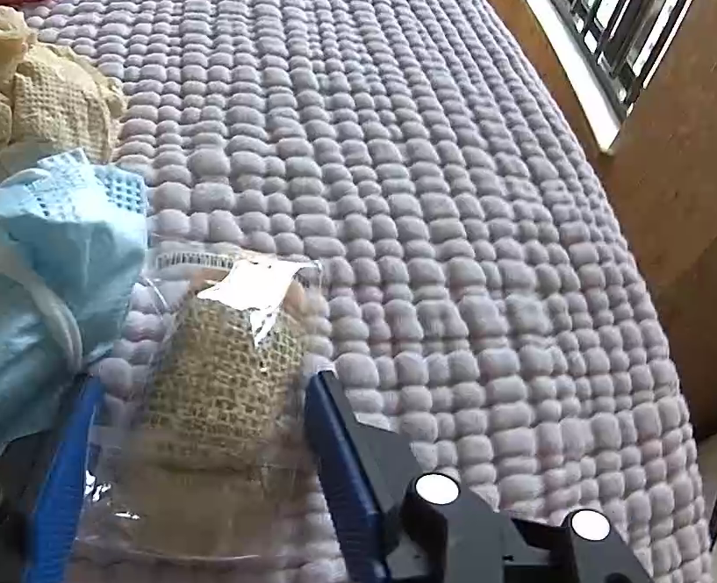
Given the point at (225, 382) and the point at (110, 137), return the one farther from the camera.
the point at (110, 137)

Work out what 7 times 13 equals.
91

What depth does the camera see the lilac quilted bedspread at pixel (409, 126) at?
about 201mm

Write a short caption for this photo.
Gripper reaching for a clear packet

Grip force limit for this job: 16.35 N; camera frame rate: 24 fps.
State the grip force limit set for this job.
The grip force limit is 16.35 N.

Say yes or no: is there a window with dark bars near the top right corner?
Yes, there is.

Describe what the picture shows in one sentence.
A gripper with blue-lined jaws is positioned around a clear plastic packet holding a woven tan item, on a puffy lilac-grey cover beside a light-blue face mask and a crumpled beige item.

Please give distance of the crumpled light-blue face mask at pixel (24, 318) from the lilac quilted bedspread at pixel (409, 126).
about 155mm

